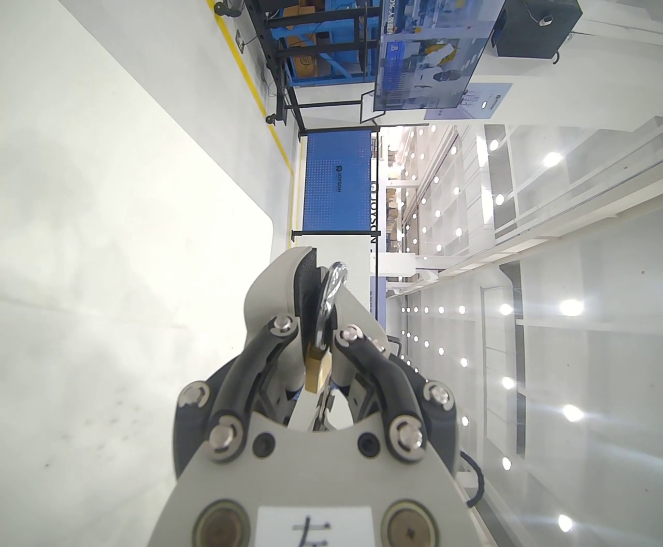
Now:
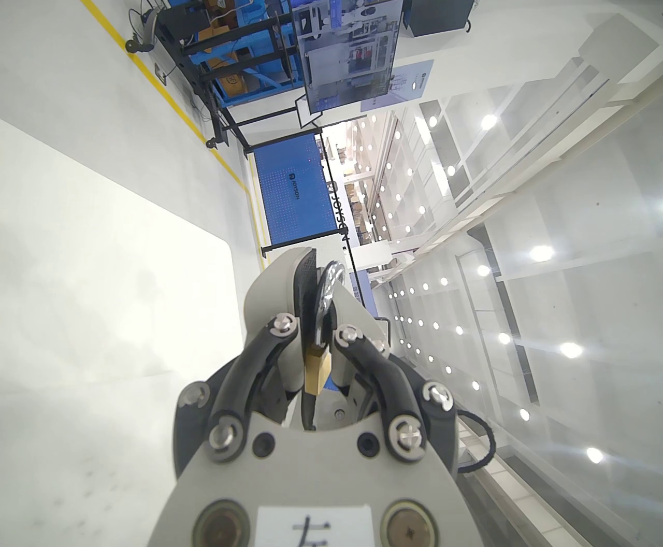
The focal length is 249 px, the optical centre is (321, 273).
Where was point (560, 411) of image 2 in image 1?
[544, 469]
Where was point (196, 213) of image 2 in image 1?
[241, 183]
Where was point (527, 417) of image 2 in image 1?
[508, 467]
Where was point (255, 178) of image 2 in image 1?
[302, 162]
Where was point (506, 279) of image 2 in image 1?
[526, 324]
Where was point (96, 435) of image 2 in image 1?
[136, 369]
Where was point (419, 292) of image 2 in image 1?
[433, 314]
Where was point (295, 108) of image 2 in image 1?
[360, 101]
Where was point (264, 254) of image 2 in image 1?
[293, 237]
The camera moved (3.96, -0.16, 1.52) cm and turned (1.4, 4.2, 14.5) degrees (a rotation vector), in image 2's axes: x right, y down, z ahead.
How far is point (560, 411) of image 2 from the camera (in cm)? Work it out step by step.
Same point in image 1: (544, 469)
Lens distortion: too large to triangulate
Depth by eye: about 452.4 cm
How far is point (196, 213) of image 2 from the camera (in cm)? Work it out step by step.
Same point in image 1: (241, 183)
Lens distortion: small
Without the rotation = (241, 183) rotated by (-1.4, -4.2, -14.5) degrees = (201, 213)
Disparity in x = 201 - 196 = 5 px, too small to triangulate
Depth by eye: about 182.8 cm
